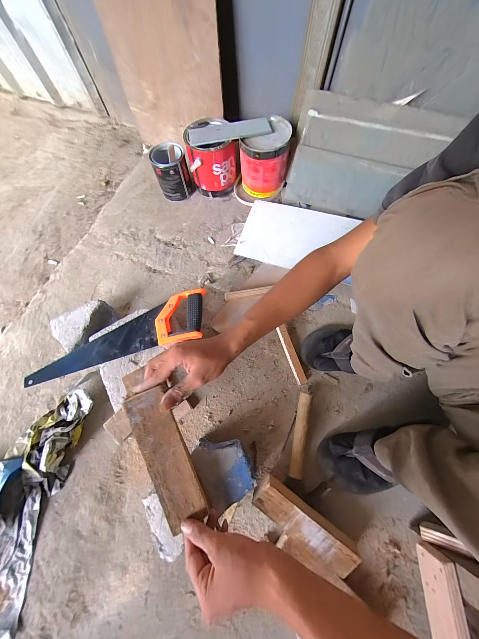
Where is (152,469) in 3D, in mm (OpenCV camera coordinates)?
(-118, 203, 290)

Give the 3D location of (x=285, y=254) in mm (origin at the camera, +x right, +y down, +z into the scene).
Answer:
(137, -195, 640)

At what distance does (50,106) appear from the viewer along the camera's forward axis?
0.99 meters

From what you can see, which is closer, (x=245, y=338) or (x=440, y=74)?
(x=245, y=338)

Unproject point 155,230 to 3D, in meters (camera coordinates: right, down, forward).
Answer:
(-0.280, -0.296, 0.713)

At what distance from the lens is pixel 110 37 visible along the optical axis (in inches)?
22.98

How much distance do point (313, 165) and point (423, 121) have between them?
0.896 ft

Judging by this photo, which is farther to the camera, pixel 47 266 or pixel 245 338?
pixel 47 266

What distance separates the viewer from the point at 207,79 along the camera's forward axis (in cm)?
64.0

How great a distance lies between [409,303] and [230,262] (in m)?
0.54

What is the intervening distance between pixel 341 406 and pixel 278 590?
1.169ft

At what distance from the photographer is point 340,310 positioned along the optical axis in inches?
23.73

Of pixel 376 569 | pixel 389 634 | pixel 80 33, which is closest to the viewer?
pixel 389 634

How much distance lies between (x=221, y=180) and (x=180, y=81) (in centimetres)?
30.5

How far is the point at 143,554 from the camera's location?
0.42 metres

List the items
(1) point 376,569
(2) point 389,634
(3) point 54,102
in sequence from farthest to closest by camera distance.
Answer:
(3) point 54,102, (1) point 376,569, (2) point 389,634

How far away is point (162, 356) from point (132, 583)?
46.2 centimetres

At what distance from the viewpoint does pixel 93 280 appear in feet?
2.13

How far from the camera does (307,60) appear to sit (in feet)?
1.99

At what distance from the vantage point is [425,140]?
560mm

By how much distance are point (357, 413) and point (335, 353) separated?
14.9cm

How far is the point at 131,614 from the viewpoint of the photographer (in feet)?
1.29

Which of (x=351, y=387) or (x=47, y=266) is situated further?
(x=47, y=266)
